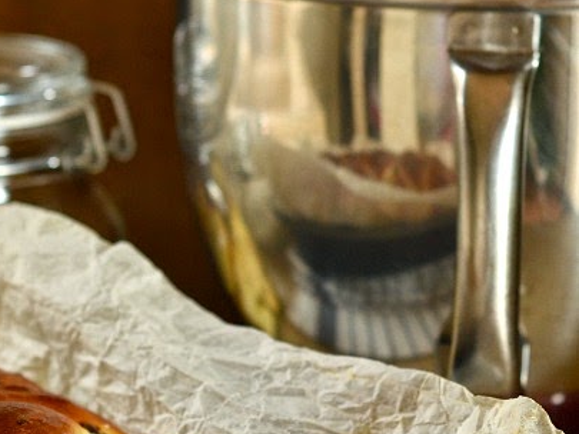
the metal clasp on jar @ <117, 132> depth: 117 centimeters
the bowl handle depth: 98 centimeters
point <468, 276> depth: 99 centimeters
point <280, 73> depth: 102 centimeters
